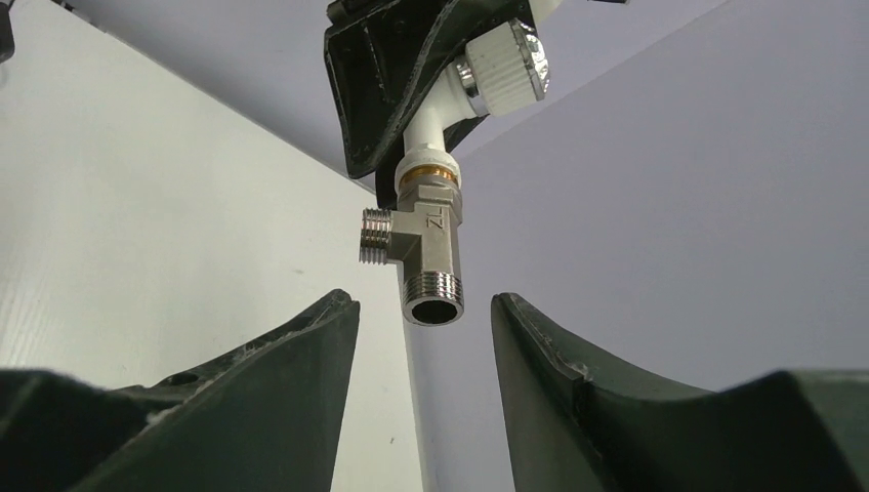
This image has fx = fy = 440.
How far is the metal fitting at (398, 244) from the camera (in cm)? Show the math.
Physical size ≈ 3.6 cm
Edge pixels: (360, 245), (457, 244)
Size in pixels = √((457 - 360)² + (245 - 244)²) = 97 px
Depth = focal length · physical size / size in pixels = 440 · 3.6 / 97 = 16.3 cm
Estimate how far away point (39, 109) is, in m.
0.499
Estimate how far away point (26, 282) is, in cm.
42.6
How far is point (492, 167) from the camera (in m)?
0.948
